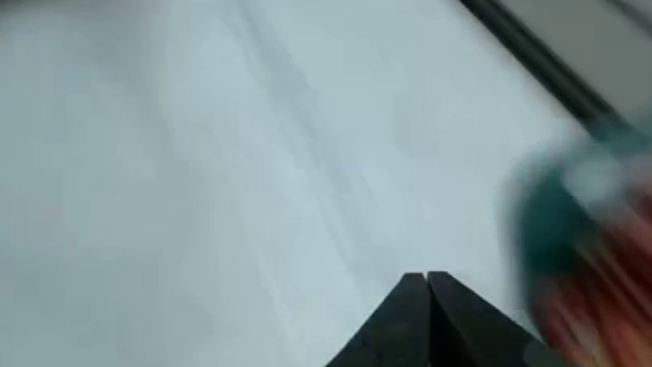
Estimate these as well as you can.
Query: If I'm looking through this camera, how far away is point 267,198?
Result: 383 millimeters.
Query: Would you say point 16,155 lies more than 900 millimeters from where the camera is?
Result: No.
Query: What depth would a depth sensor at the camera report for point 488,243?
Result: 333 millimeters.
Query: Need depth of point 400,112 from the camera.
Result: 408 millimeters.
